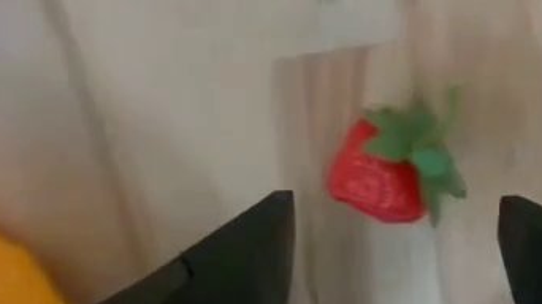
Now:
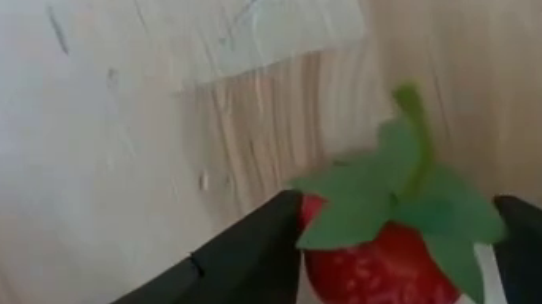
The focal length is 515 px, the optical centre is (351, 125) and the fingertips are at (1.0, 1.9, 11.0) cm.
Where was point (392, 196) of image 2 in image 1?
[409, 145]
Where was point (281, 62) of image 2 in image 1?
[341, 49]
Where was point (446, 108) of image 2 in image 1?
[447, 95]
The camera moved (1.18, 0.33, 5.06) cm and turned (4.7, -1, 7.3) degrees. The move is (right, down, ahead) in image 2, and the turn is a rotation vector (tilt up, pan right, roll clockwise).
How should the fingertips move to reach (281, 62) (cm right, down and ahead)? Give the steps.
Match in image 1: (341, 49)
Lens distortion: small
With the camera's turn undone = (341, 49) rotated by (-4.7, 1, -7.3) degrees = (343, 93)
Disparity in x = 343 - 281 = 62 px
Pixels from centre = 343 - 351 = -8 px
Depth = (focal length × move right - pixels from centre × move ahead) / disparity = (515 × 1.18 - (-8) × 5.06) / 62 = (607.7 - (-40.48)) / 62 = 648.18 / 62 = 10.5 cm
Right of the camera = (x - centre x) × depth / focal length = (281 - 351) × 10.5 / 515 = -1.4 cm
Down from the camera = (y - centre y) × depth / focal length = (62 - 125) × 10.5 / 515 = -1.3 cm
From the fingertips = (right, down, depth) - fingertips = (-1.4, -1.3, 10.5) - (1.0, 1.9, 11.0) = (-2.4, -3.2, -0.5) cm
Would the fingertips close on that exact spot? no
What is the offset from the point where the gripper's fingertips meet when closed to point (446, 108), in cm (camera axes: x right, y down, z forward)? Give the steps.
Match in image 1: (447, 95)
Lens distortion: small
With the camera's turn undone = (447, 95) rotated by (-4.7, 1, -7.3) degrees = (454, 125)
Disparity in y = 125 - 108 = 17 px
Pixels from centre = 125 - 125 = 0 px
Depth = (focal length × move down - pixels from centre × move ahead) / disparity = (515 × 0.33 - 0 × 5.06) / 17 = (169.95 - 0) / 17 = 169.95 / 17 = 10.0 cm
Right of the camera = (x - centre x) × depth / focal length = (446 - 351) × 10.0 / 515 = 1.8 cm
Down from the camera = (y - centre y) × depth / focal length = (108 - 125) × 10.0 / 515 = -0.3 cm
From the fingertips = (right, down, depth) - fingertips = (1.8, -0.3, 10.0) - (1.0, 1.9, 11.0) = (0.8, -2.2, -1.0) cm
Would the fingertips close on that exact spot? no
